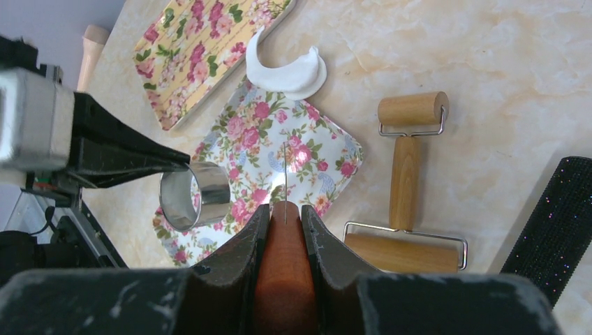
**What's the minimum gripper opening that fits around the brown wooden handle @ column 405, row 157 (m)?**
0.024 m

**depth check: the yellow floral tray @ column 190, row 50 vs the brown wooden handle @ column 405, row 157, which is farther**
I think the yellow floral tray.

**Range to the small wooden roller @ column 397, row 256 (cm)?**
28.5 cm.

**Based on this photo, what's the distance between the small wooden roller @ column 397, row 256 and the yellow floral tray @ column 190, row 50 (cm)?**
Close to 44.5 cm.

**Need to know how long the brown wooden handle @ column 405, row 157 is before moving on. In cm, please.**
Roughly 8.8 cm.

